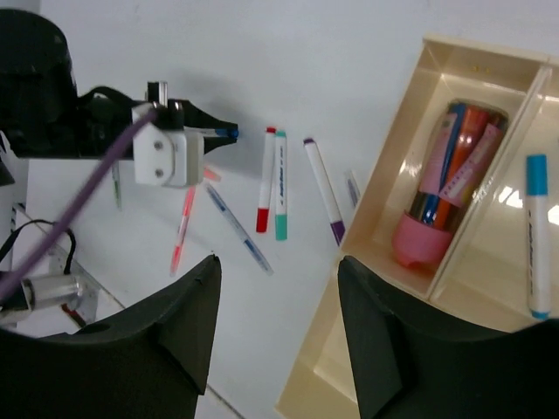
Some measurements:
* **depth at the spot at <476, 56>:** 0.222 m.
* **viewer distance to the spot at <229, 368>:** 0.459 m.
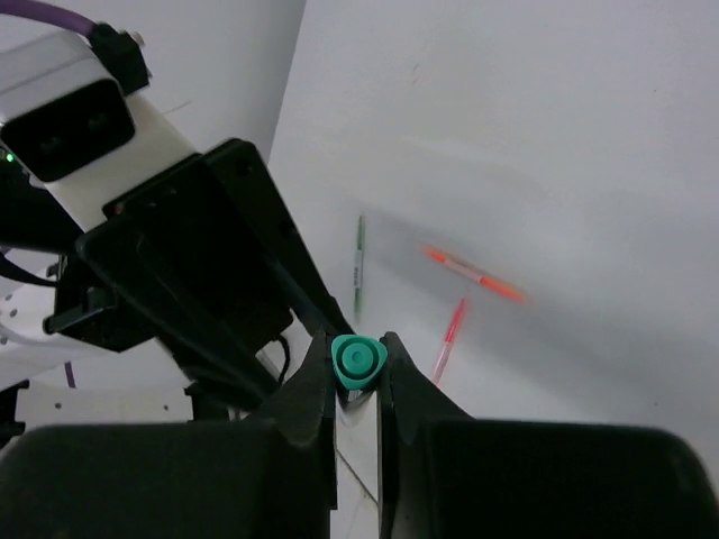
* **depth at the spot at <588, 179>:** 0.342 m.
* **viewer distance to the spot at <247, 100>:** 0.840 m.
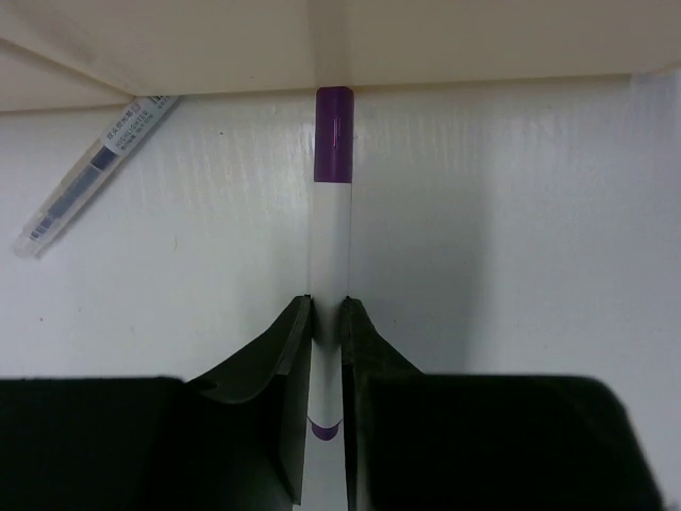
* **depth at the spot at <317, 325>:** 0.148 m.
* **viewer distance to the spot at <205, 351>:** 0.156 m.
